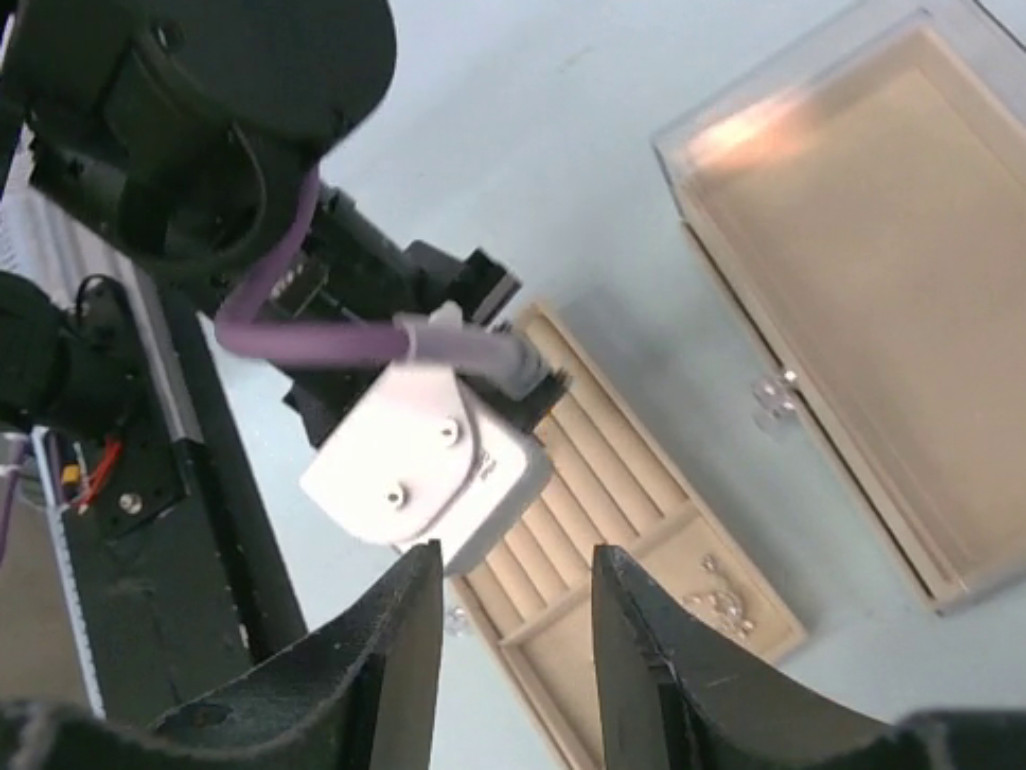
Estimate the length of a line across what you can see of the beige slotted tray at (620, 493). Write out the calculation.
Actual size ≈ 13.4 cm
Edge pixels: (470, 621), (675, 467)
Size in the image = √((675 − 470)² + (621 − 467)²) = 256 px
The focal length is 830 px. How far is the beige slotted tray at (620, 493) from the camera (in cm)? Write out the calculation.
Depth = focal length × actual size ÷ size in the image = 830 × 13.4 ÷ 256 = 43.4 cm
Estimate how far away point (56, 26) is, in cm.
17.4
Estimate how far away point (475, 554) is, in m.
0.21
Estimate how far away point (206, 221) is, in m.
0.22
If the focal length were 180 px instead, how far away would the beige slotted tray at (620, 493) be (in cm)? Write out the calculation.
Depth = focal length × actual size ÷ size in the image = 180 × 13.4 ÷ 256 = 9.4 cm
